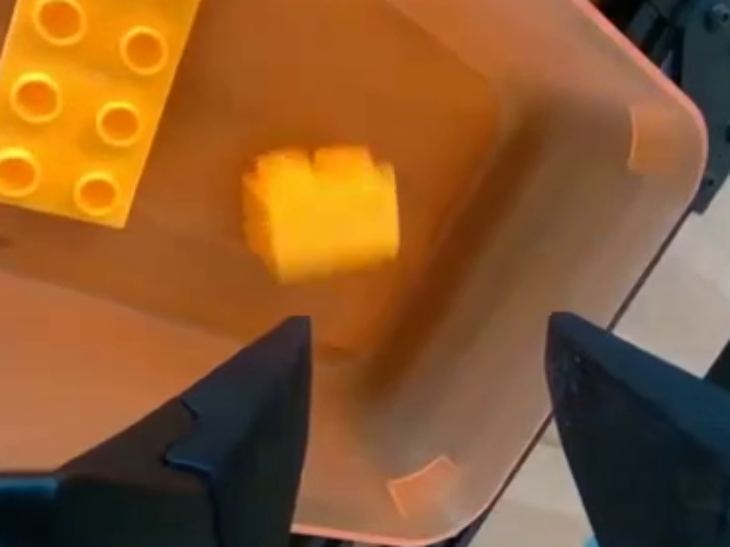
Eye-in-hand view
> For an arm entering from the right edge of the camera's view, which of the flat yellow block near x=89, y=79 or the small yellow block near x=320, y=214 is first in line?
The small yellow block.
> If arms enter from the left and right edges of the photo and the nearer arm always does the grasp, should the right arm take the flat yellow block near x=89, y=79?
No.
